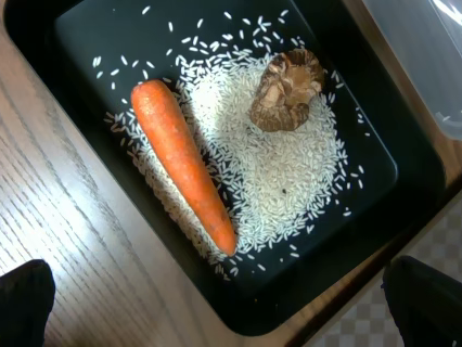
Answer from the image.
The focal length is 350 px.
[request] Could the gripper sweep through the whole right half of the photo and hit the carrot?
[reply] No.
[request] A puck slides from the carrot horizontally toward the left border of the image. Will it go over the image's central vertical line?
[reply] No.
